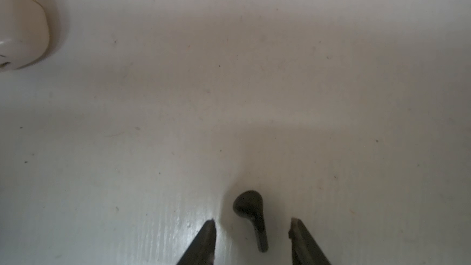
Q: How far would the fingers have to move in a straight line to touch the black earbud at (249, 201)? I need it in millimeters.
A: About 13 millimeters.
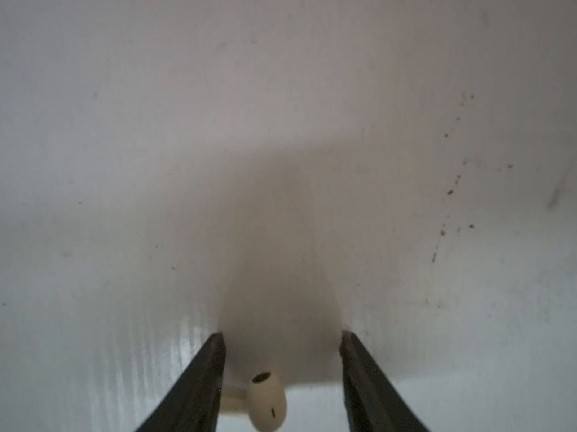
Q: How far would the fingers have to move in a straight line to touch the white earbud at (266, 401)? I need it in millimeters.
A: About 20 millimeters.
